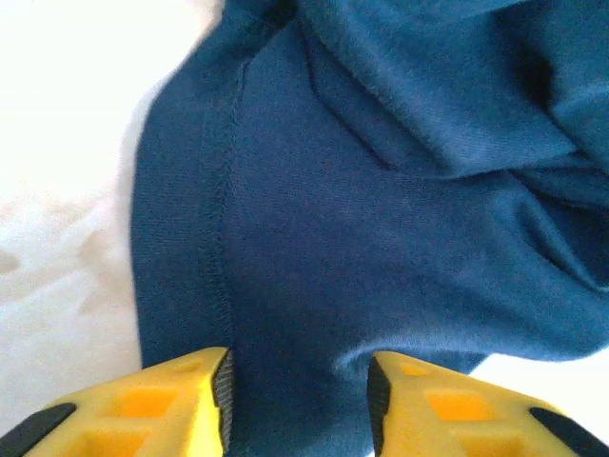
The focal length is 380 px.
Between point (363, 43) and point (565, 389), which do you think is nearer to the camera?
point (363, 43)

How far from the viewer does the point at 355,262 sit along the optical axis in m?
0.101

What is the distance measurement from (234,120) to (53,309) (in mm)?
63

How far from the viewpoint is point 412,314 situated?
10.1 cm

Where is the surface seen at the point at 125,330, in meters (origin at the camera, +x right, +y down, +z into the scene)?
(-0.043, 0.025, 0.093)

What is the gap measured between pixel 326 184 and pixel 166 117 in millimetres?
44

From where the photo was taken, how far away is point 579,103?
9.3cm

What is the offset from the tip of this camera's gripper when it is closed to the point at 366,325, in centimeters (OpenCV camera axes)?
(1.7, -1.0, 0.4)

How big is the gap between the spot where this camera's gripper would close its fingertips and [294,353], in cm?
0.4

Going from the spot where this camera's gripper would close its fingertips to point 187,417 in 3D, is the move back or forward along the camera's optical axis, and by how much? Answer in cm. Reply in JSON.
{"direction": "back", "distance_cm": 3.2}

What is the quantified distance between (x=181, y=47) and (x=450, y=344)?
0.109 metres

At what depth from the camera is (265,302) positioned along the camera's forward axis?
0.311 ft

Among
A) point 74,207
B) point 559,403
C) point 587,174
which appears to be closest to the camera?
point 74,207

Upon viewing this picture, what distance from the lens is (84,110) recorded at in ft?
0.291

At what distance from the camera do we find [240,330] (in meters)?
0.095

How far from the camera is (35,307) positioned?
8.6 cm

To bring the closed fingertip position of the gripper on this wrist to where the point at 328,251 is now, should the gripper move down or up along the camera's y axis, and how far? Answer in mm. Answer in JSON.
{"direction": "up", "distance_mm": 29}

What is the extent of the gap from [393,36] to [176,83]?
5.5 cm

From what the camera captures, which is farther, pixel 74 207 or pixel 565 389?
pixel 565 389

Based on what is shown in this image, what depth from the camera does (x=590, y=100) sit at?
93 millimetres

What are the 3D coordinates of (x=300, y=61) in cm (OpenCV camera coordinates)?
(0.1, -4.6, 10.1)

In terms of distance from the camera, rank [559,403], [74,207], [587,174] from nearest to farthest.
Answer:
[74,207] < [587,174] < [559,403]

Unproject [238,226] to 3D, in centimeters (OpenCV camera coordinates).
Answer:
(-1.5, -0.1, 9.4)

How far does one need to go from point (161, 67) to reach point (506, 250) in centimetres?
10.8

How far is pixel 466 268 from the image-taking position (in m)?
0.107
